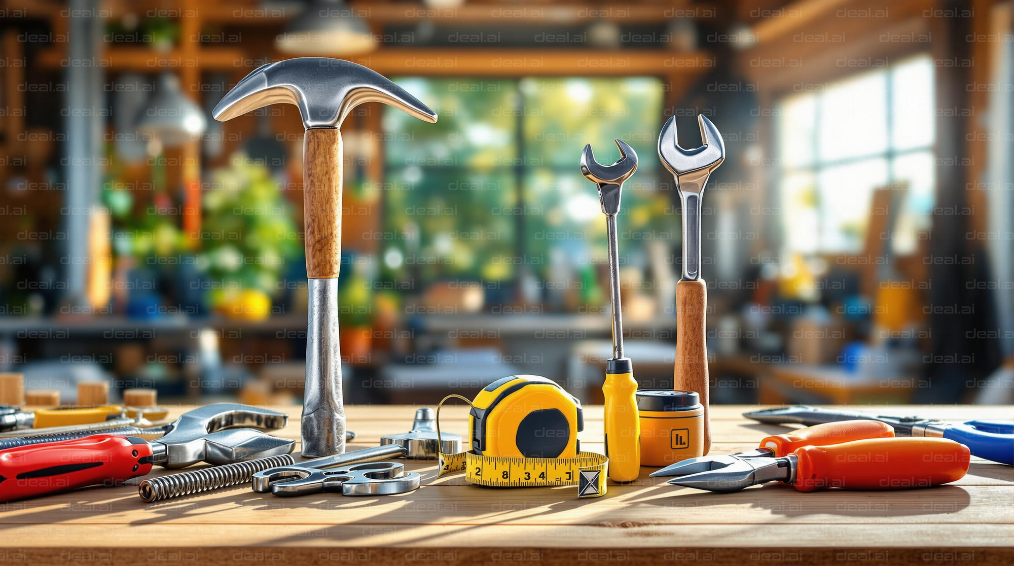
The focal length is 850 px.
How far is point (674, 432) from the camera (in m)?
0.743
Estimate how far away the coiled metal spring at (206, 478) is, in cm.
66.6
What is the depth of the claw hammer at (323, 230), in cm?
77.2
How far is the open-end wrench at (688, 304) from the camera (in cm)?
77.3
